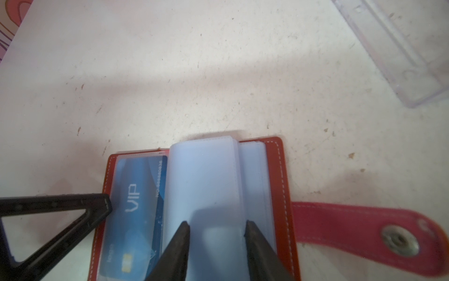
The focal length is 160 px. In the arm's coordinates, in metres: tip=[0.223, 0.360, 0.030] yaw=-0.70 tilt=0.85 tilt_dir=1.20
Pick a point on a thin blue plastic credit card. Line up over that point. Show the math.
Thin blue plastic credit card: pixel (130, 256)
Spot straight below the gripper: (213, 230)
Offset right in the image ≈ -0.069 m
Offset up in the image ≈ -0.021 m
Image right, in the arm's axes = (cos(yaw), sin(yaw)) = (cos(-0.70), sin(-0.70)) = (0.765, -0.644)
Image up, in the arm's axes = (-sin(yaw), cos(yaw)) = (0.644, 0.765)
Move = offset right × image right + offset up × image up = -0.069 × (0.765, -0.644) + (-0.021) × (0.644, 0.765) = (-0.066, 0.028) m
Target = tip + move = (0.223, 0.360) + (-0.066, 0.028) = (0.157, 0.388) m
Distance to move = √((-0.066)² + 0.028²) = 0.072 m
Already lined up (within 0.02 m)? 0.072 ≥ 0.02, so no
